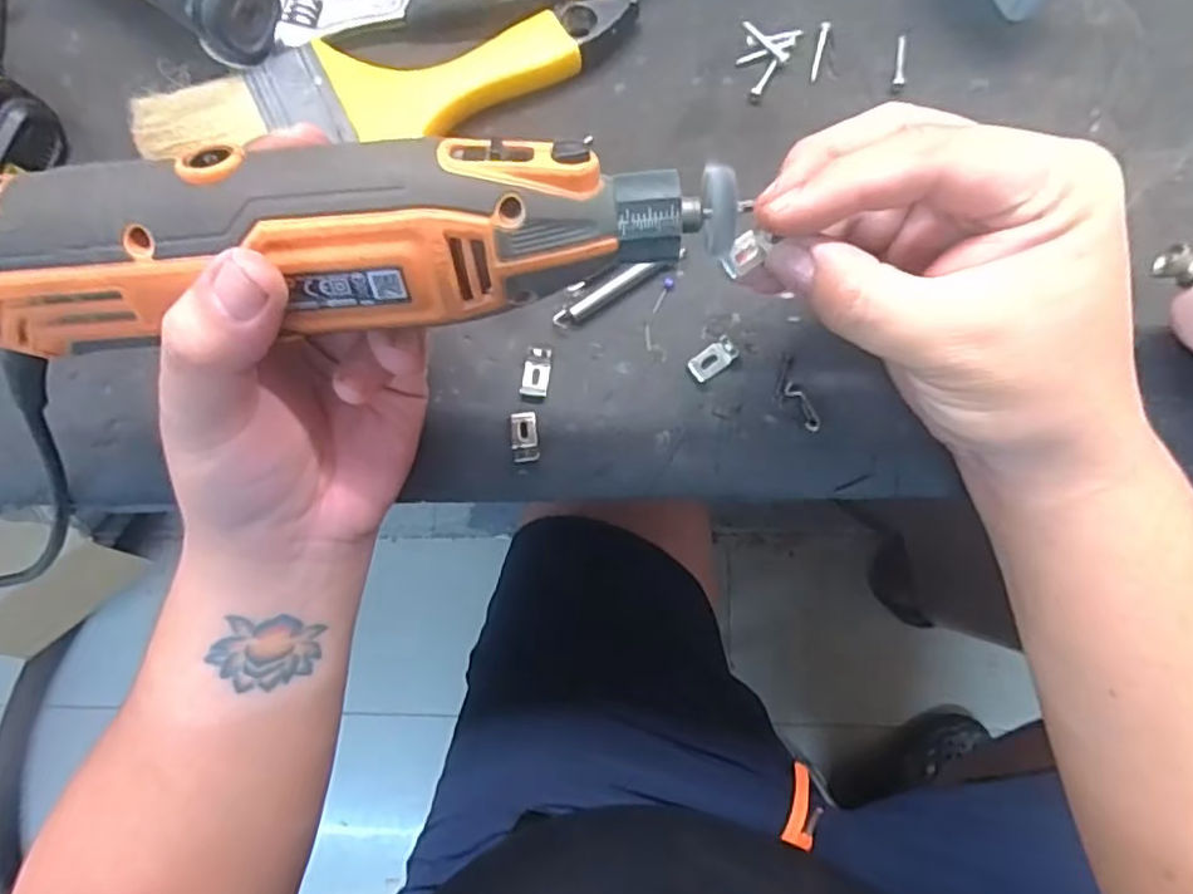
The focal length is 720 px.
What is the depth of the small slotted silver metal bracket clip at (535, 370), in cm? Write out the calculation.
Edge pixels: (541, 347), (532, 400)
Actual span ≈ 2.3 cm
Apparent span = √((541 - 532)² + (400 - 347)²) = 54 px
Depth = focal length × actual span / apparent span = 720 × 2.3 / 54 = 30.7 cm
